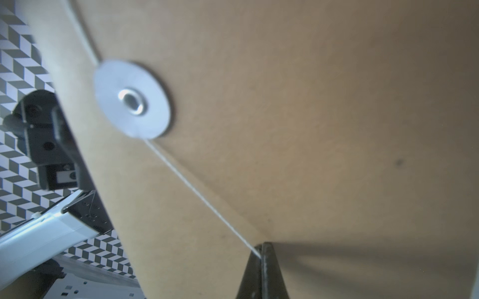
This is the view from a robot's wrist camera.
Estimate how far the disc at (x=132, y=100) sits to the left or right of the gripper tips.
=> left 50 mm
Tell me whether the hand should shift up or down, as the wrist camera sees it, to point at the disc at (x=132, y=100).
=> up
Could you estimate how far the disc at (x=132, y=100) is from the camera?
=> around 63 mm
